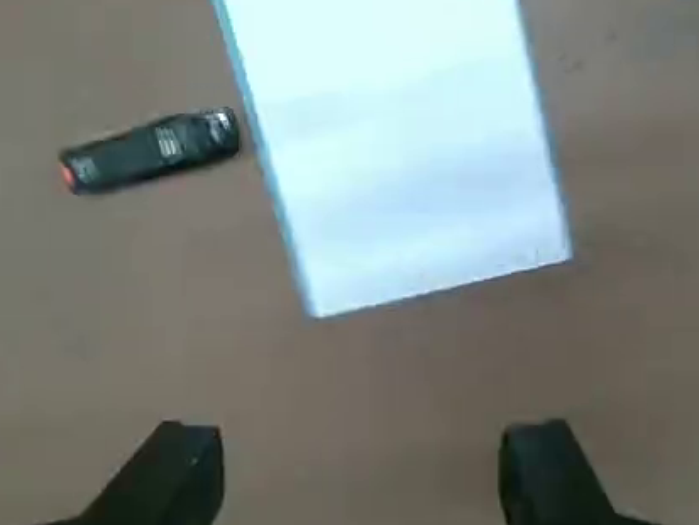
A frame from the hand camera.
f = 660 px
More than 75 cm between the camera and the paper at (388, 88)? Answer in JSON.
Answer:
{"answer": false}
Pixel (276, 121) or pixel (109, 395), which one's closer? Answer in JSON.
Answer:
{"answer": "pixel (276, 121)"}
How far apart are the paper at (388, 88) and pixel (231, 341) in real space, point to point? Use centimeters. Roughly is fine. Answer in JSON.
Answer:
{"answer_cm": 25}
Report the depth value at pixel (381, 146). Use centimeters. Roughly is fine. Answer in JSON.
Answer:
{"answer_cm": 51}
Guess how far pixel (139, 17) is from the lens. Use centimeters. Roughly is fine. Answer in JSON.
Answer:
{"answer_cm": 51}
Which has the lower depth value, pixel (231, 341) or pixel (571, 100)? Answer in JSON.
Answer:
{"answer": "pixel (571, 100)"}
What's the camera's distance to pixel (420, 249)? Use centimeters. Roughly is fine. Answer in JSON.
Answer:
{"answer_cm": 52}
